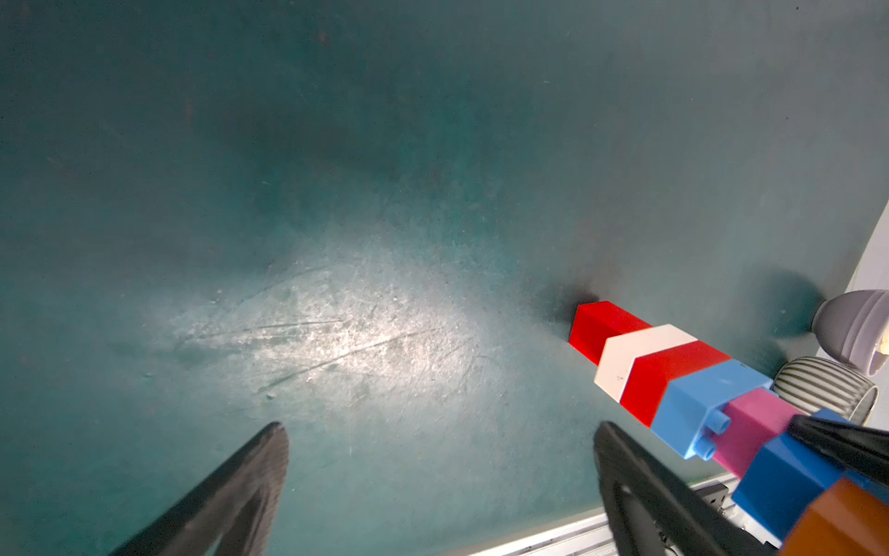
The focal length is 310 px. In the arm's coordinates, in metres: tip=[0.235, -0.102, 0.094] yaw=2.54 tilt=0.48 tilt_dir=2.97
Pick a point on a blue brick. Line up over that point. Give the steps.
Blue brick: at (690, 418)
Spot straight below the gripper: (374, 331)
Offset right in the picture ≈ 0.133 m
Offset up in the picture ≈ -0.033 m
Picture right, in the arm's axes = (cos(yaw), sin(yaw)) = (cos(2.54), sin(2.54)) = (-0.824, 0.566)
Picture up, in the arm's axes = (-sin(yaw), cos(yaw)) = (-0.566, -0.824)
Move = offset right * picture right + offset up * picture up = 0.133 * (-0.824, 0.566) + (-0.033) * (-0.566, -0.824) = (-0.091, 0.102) m
New position = tip + move = (0.235, -0.102) + (-0.091, 0.102) = (0.144, 0.000) m
Length of the move = sqrt((-0.091)^2 + 0.102^2) = 0.137 m
Lined up to begin with (within 0.02 m)? 0.137 >= 0.02, so no
